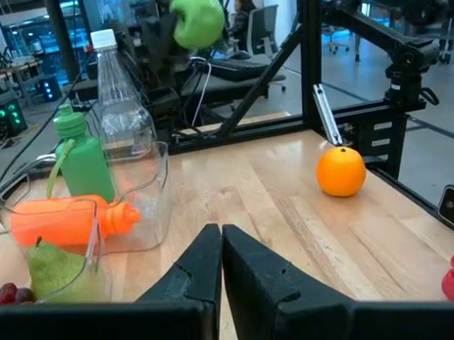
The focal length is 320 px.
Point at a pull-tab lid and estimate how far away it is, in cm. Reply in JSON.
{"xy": [69, 121], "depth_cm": 47.2}
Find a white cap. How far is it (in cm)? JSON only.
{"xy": [104, 40], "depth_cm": 41.7}
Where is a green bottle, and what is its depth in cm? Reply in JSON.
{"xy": [84, 168], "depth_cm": 49.1}
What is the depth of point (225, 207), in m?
0.527
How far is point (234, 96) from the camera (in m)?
1.057
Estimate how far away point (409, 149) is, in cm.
224.7
